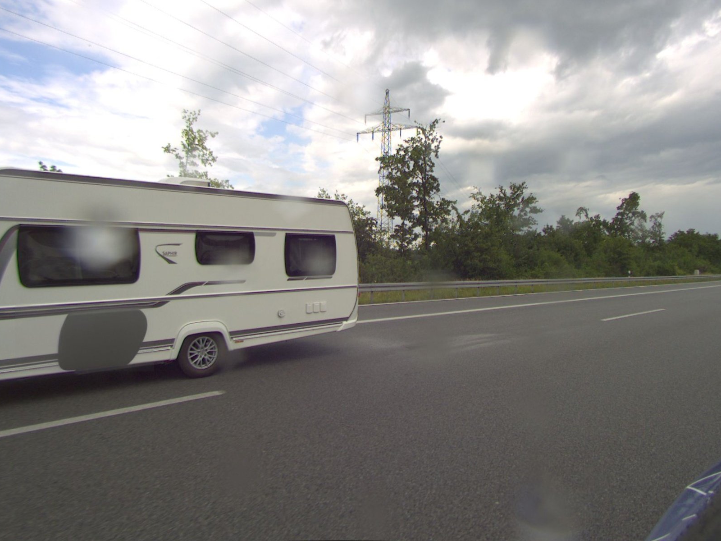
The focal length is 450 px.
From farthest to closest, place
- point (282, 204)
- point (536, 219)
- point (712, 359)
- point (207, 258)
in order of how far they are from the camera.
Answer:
point (536, 219) → point (712, 359) → point (282, 204) → point (207, 258)

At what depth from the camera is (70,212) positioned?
4.86m

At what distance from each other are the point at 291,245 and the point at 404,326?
4.93 metres

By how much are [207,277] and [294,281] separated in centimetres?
143

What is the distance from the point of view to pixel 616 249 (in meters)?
53.1

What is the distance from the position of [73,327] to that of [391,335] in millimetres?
6093

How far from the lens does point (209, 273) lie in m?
5.97

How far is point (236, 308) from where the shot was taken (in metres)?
6.25

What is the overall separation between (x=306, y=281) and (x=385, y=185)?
31.6m

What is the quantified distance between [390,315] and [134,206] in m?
8.85

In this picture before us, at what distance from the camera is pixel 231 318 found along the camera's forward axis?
6175 millimetres

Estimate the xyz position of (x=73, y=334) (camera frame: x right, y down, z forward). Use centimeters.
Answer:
(-321, 68, 488)

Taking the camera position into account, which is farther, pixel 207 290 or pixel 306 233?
pixel 306 233

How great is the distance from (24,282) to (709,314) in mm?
17663

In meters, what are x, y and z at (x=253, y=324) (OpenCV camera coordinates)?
(-1.54, 0.74, 6.37)

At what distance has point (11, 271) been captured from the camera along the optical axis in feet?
15.2

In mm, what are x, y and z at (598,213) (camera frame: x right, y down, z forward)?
(34865, -7972, 67120)

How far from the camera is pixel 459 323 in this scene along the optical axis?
11.5 meters

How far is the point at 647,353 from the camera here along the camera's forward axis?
7.88 meters

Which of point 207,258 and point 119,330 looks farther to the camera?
point 207,258

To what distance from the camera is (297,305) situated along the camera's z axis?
22.8 feet

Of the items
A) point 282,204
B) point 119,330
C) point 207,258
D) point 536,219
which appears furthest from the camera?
point 536,219

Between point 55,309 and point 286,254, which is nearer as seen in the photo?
point 55,309
